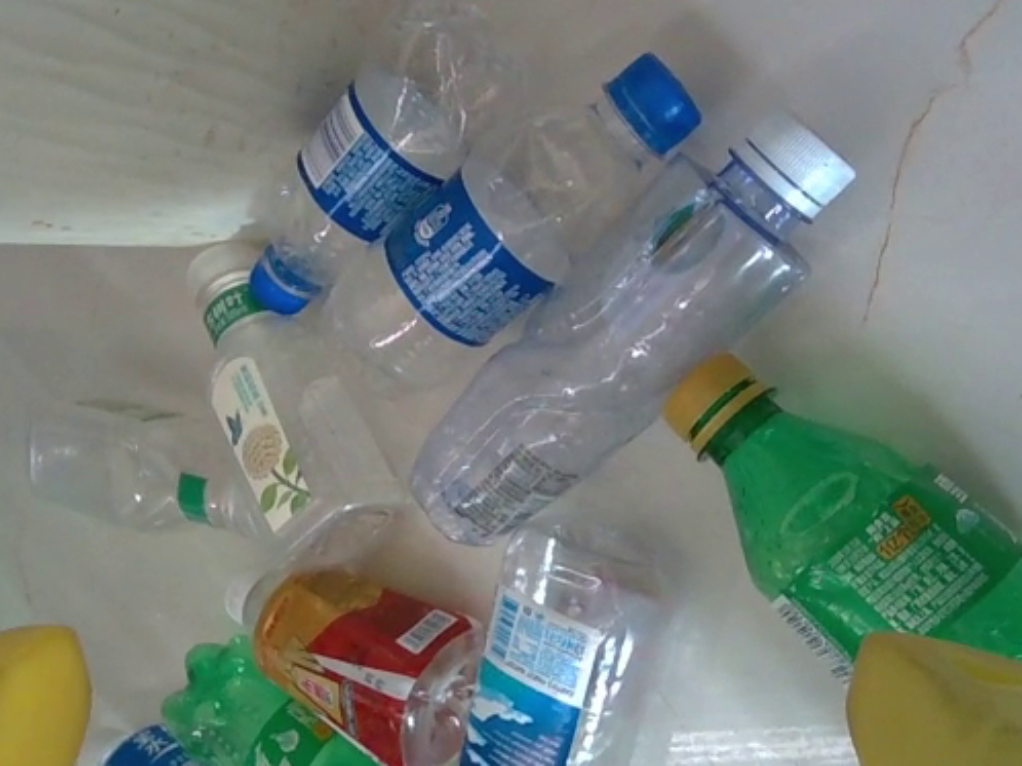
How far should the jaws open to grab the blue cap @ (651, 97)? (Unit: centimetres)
2.0 centimetres
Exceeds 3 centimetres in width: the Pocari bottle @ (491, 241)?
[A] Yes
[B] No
A
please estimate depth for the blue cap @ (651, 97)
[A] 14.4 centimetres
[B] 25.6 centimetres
B
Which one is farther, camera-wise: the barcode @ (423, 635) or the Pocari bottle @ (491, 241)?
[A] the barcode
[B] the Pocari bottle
A
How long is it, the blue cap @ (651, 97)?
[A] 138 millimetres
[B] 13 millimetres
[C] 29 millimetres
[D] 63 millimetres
C
